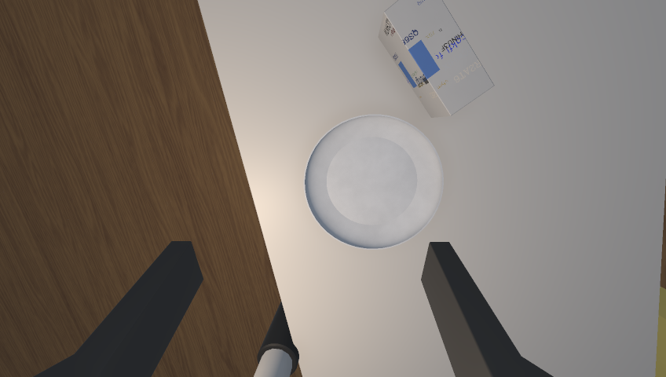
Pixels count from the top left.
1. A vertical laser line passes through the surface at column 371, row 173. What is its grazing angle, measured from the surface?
90 deg
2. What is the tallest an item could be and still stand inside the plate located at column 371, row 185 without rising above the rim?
2.8 centimetres
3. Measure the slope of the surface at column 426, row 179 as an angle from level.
26 deg
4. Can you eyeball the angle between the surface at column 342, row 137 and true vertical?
65 deg
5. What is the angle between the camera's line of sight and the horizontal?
76 deg
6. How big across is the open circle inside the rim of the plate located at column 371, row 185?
23.3 centimetres
